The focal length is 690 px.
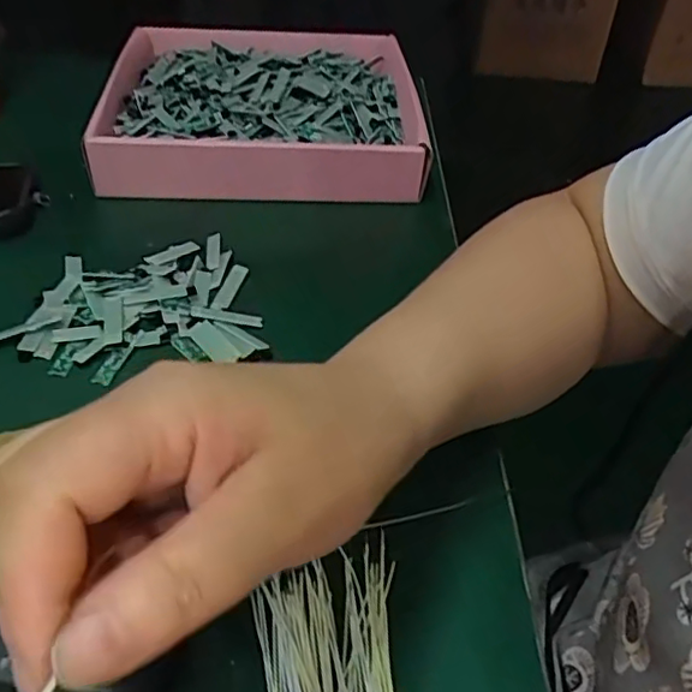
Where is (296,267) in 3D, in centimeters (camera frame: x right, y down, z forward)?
(-3.5, -5.5, 48.4)

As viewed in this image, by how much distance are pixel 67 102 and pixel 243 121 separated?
46.3 centimetres

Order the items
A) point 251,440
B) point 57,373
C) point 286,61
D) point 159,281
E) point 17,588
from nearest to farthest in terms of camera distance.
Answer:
point 17,588
point 251,440
point 57,373
point 159,281
point 286,61

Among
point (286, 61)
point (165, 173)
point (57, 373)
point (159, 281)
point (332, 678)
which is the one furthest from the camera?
point (286, 61)

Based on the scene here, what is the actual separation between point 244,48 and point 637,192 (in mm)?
420

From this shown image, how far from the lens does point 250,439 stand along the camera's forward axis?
6.35 inches

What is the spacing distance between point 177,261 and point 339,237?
0.131 metres

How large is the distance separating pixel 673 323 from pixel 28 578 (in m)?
0.276

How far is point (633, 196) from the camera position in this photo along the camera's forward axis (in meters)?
0.298

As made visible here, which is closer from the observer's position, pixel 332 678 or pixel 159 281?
pixel 332 678

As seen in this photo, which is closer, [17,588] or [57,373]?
[17,588]

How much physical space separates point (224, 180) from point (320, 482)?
0.312m

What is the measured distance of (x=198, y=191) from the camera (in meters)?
0.443

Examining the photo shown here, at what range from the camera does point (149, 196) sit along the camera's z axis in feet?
1.463

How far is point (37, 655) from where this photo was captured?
13.1 cm

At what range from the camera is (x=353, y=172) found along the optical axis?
1.453ft

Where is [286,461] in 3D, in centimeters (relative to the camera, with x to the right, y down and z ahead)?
(-1.4, 2.7, 16.1)

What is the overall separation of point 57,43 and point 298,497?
0.678 meters

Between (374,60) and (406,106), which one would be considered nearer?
(406,106)

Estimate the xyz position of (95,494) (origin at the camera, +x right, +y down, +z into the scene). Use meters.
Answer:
(-0.051, 0.030, 0.140)

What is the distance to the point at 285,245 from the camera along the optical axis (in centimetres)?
47.2

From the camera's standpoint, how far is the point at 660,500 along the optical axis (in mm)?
258

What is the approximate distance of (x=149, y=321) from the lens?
0.344 meters
